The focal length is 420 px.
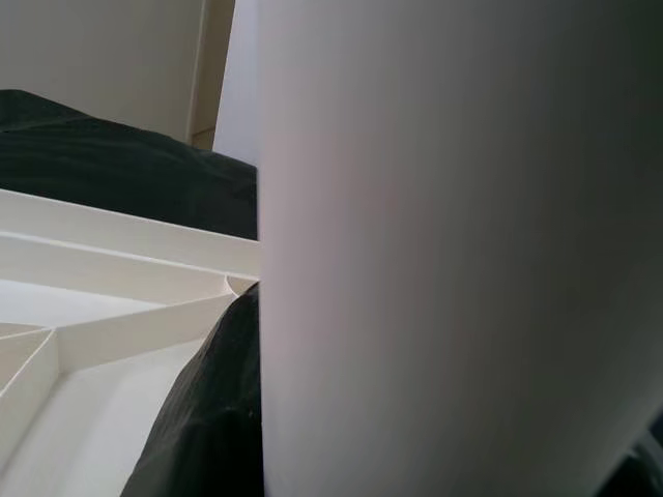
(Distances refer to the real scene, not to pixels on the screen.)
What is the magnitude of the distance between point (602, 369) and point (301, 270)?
0.146ft

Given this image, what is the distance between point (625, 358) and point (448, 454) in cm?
2.8

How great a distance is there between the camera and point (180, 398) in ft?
0.213

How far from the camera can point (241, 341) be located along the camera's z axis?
0.229 feet

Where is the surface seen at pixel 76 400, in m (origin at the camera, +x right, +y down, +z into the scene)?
(-0.130, 0.081, 0.214)

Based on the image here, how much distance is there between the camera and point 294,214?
6.2cm

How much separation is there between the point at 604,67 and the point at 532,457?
5.4 cm

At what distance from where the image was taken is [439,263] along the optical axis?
0.171 feet

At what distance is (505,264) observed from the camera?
0.166 feet

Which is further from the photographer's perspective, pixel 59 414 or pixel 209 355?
pixel 59 414

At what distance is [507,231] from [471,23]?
2.3cm

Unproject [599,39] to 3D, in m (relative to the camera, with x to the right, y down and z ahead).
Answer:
(0.027, -0.021, 0.042)

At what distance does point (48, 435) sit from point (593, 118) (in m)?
0.242

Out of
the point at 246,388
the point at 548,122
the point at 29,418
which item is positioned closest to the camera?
the point at 548,122

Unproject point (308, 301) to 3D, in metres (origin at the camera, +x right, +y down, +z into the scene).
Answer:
(-0.003, 0.009, 0.063)

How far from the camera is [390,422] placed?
2.37 inches

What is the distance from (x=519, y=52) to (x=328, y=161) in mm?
25

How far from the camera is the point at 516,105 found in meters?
0.046

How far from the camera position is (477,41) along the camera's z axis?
45mm

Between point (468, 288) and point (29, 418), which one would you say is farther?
point (29, 418)

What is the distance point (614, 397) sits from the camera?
6.1 centimetres

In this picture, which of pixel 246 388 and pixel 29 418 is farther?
pixel 29 418

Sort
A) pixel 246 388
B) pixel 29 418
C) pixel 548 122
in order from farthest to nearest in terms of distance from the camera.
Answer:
pixel 29 418, pixel 246 388, pixel 548 122
